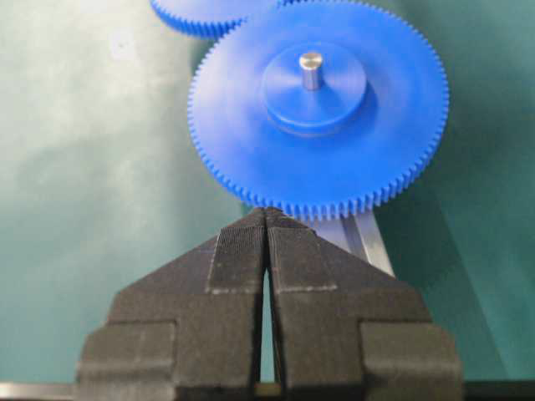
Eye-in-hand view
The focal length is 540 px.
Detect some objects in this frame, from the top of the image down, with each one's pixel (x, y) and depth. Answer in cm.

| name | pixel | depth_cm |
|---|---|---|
| metal shaft | [310, 63] | 28.6 |
| blue plastic gear | [352, 144] | 29.2 |

